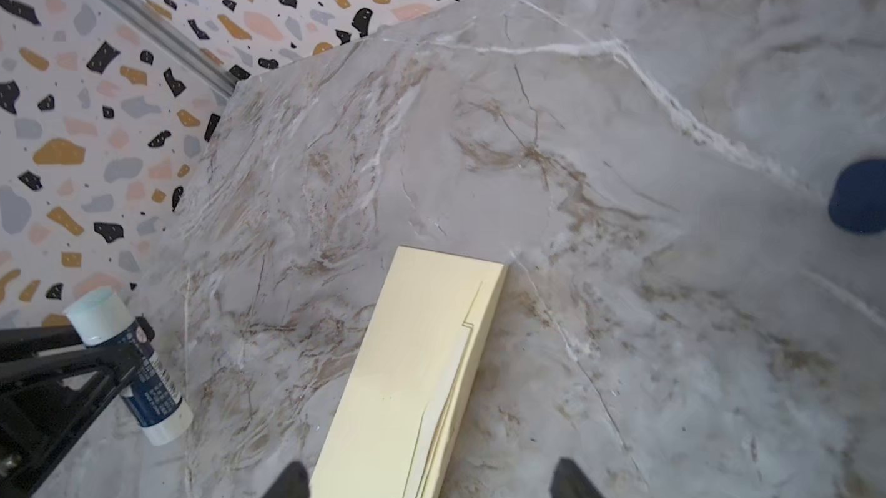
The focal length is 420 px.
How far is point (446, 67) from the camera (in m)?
0.439
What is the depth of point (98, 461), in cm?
52.5
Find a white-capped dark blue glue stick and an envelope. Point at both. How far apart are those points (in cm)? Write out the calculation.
White-capped dark blue glue stick: at (100, 317), depth: about 22.1 cm
Envelope: at (392, 434), depth: about 29.9 cm
Offset in the image plane: about 17.2 cm
Depth offset = 29.9 - 22.1 = 7.8 cm
Straight-line distance = sqrt(offset in the image plane^2 + depth offset^2) = sqrt(17.2^2 + 7.8^2) = 18.9 cm
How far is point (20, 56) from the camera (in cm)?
61.6
